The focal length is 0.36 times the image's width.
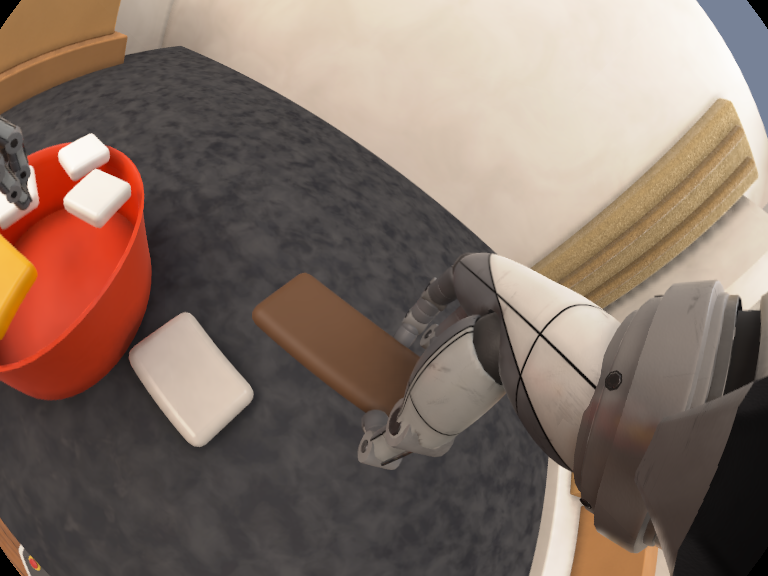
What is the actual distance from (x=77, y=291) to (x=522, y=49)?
4.674 ft

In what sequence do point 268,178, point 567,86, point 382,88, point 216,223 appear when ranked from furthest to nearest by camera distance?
point 382,88 → point 567,86 → point 268,178 → point 216,223

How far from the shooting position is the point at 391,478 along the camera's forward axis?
1.226 ft

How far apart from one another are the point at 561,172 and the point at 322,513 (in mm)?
1334

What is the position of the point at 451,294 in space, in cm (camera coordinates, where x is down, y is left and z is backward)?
(0.4, -3.9, -15.6)

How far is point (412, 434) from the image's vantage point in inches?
3.74

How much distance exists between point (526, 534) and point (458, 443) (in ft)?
1.10

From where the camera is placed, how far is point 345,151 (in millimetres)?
844

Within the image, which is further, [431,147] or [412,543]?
[431,147]

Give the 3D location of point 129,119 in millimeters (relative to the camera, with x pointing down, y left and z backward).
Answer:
(-457, 690, -428)

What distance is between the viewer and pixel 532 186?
104.1 cm

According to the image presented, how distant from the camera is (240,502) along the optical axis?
250mm

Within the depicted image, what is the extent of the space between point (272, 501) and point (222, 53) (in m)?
1.94

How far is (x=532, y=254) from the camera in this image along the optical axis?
1238mm

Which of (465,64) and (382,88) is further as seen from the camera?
(382,88)

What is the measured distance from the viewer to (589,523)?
504 millimetres

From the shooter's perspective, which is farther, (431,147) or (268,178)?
(431,147)

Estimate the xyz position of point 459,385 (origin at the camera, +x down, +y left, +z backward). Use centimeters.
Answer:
(3.0, -2.4, -8.1)

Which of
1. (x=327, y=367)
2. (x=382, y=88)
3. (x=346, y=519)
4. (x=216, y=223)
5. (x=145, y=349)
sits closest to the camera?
(x=327, y=367)

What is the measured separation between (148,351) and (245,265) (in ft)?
0.75

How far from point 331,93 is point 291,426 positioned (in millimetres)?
1314

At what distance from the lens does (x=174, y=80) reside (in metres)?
0.60

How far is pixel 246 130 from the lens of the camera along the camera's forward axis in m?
0.65
